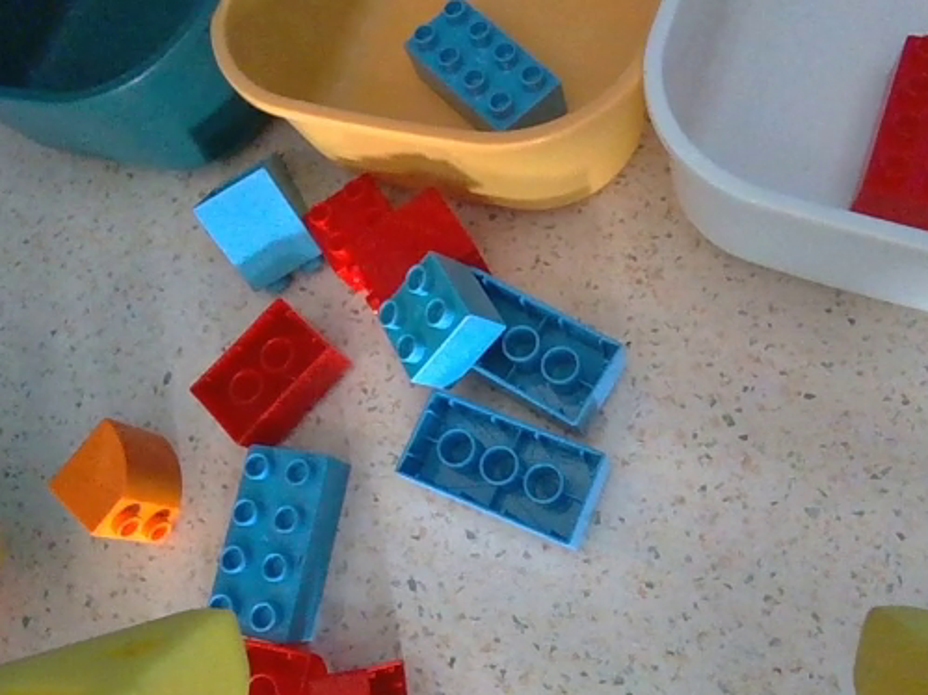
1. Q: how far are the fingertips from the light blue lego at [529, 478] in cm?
14.3 cm
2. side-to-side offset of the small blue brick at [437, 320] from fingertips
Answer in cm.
Left 3.4 cm
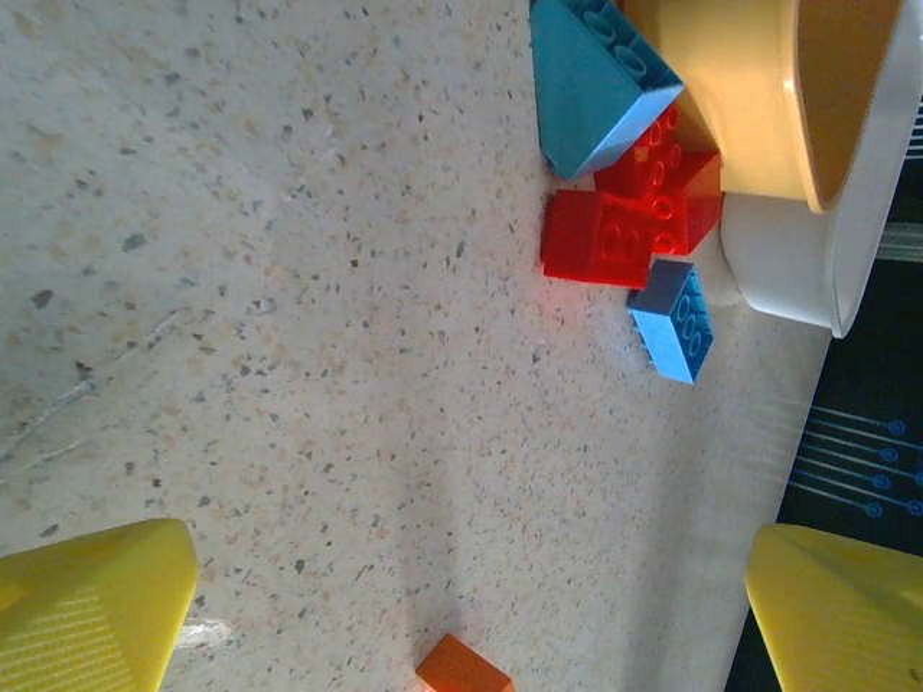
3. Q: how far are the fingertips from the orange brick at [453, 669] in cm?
14.0 cm
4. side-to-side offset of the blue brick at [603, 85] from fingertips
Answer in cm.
Right 4.1 cm
